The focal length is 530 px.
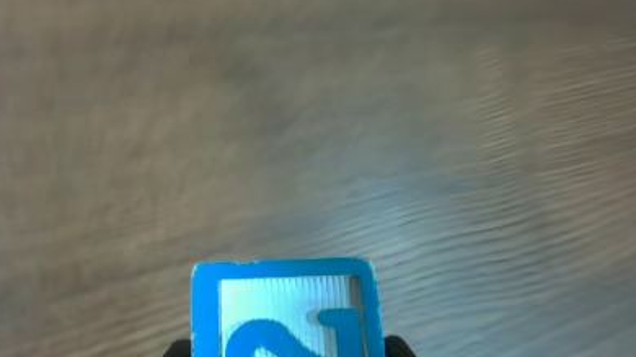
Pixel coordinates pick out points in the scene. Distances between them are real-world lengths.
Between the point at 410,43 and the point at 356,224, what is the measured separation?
6.8 centimetres

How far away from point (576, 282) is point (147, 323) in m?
0.165

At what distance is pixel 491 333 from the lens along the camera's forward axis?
19.0cm

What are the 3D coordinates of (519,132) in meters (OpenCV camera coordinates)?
(0.077, -0.018, 0.207)

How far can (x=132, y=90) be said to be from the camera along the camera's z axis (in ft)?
0.464

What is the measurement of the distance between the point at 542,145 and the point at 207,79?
0.135 meters

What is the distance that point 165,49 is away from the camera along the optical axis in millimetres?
147

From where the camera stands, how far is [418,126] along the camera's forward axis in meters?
0.185

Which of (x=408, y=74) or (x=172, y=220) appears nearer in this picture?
(x=172, y=220)

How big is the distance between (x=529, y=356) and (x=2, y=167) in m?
0.184

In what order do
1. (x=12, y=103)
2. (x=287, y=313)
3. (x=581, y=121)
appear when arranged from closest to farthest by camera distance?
(x=287, y=313)
(x=12, y=103)
(x=581, y=121)

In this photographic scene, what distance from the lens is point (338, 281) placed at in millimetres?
88

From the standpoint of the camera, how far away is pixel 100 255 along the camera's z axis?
133mm

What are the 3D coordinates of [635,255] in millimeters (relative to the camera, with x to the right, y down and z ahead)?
(136, 33, 231)

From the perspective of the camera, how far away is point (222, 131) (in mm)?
152

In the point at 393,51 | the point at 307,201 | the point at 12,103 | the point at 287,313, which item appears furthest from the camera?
the point at 393,51

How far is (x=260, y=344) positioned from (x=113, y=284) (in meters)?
0.069

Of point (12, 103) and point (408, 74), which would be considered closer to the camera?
point (12, 103)

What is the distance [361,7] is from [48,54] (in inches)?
3.91

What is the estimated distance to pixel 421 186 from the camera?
183mm

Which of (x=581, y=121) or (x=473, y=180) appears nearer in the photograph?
(x=473, y=180)

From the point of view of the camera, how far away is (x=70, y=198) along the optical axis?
13.1 centimetres

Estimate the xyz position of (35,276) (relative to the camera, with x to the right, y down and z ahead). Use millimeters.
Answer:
(-69, 24, 126)
